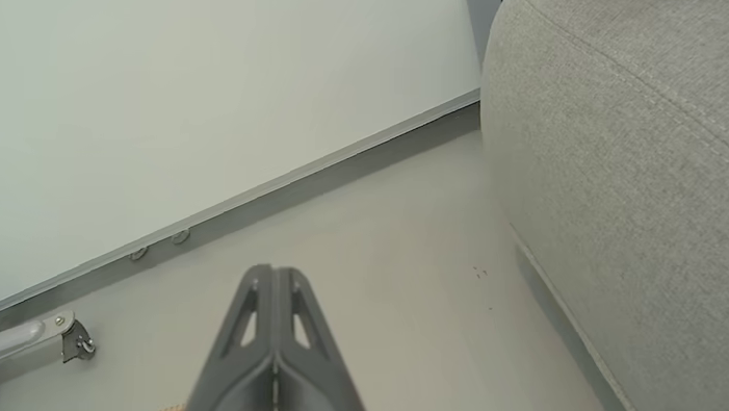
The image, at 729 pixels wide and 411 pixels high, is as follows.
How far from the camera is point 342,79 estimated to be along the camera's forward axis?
733 mm

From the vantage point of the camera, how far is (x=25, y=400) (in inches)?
28.96

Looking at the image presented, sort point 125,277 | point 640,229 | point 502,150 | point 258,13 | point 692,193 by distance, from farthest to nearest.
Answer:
point 125,277
point 258,13
point 502,150
point 640,229
point 692,193

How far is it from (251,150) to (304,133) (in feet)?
0.27

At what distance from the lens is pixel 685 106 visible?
0.926 ft

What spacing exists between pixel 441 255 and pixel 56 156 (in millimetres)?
563

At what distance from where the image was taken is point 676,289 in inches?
10.95

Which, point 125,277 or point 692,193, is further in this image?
point 125,277

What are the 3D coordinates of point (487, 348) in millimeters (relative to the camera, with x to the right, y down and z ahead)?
(129, 155, 581)

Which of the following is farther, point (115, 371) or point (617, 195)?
point (115, 371)

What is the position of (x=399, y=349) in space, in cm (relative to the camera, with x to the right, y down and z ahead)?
(4.0, 16.8, 60.8)

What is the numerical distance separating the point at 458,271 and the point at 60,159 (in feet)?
1.90

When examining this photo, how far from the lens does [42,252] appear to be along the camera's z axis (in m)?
0.78

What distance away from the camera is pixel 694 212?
267 mm

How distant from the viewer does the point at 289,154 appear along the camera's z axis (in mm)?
782

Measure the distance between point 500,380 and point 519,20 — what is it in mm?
344

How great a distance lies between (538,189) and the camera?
1.350ft

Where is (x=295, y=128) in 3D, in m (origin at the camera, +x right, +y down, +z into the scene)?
(-0.102, -0.114, 0.761)

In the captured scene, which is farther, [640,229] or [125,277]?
[125,277]

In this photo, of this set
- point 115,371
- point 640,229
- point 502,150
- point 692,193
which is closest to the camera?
point 692,193

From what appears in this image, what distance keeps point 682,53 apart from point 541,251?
0.673ft

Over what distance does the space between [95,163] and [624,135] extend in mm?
671

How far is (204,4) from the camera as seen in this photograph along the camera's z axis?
62.6cm
